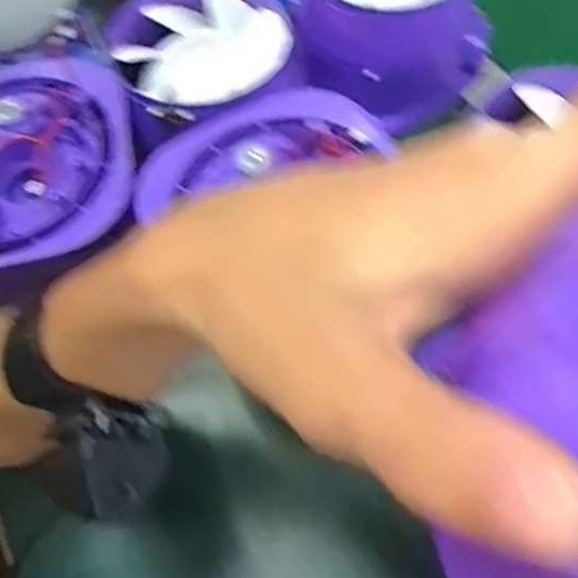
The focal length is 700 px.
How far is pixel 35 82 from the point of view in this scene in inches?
16.77

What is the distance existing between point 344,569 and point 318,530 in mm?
38

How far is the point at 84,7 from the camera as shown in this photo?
0.579 metres

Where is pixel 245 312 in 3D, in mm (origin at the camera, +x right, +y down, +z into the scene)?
(-10, 5, 171)

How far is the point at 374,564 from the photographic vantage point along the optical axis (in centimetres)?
54.2

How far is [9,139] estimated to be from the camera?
414 mm

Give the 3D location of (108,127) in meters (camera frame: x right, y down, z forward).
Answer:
(-0.104, -0.093, 0.402)

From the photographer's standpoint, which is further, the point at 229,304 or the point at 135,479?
the point at 135,479

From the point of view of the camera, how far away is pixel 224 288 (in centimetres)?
17.6

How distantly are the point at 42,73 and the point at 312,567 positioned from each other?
1.304 feet

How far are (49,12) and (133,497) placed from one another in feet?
1.376

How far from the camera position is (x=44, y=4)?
1.744 ft

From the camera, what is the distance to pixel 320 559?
54.2 cm

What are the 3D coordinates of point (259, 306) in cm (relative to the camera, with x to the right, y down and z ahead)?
(-0.7, 0.4, 16.8)

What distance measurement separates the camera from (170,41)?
0.460 metres

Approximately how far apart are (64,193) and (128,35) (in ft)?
0.412

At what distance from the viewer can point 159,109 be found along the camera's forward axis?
410mm

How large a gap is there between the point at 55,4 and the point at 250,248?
0.453 m

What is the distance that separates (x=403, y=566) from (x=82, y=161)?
373 millimetres
